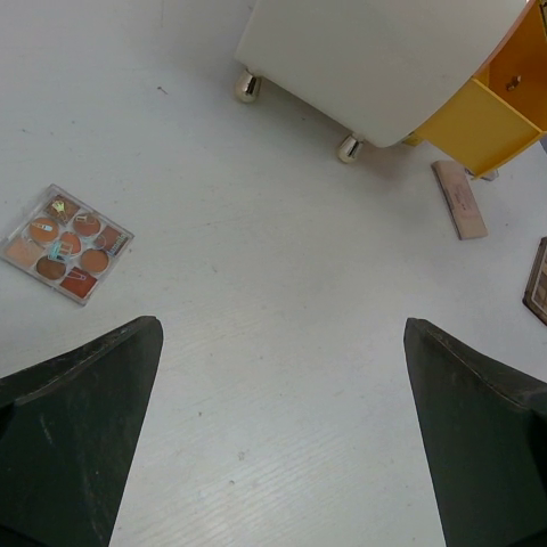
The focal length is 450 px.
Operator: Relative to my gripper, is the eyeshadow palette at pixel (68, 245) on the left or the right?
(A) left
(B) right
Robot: A
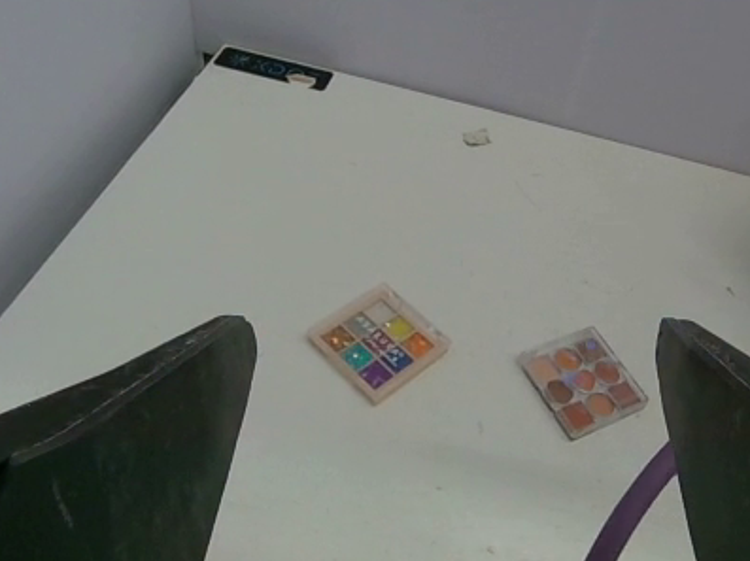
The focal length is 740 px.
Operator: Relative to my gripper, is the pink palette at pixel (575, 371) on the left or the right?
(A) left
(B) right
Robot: B
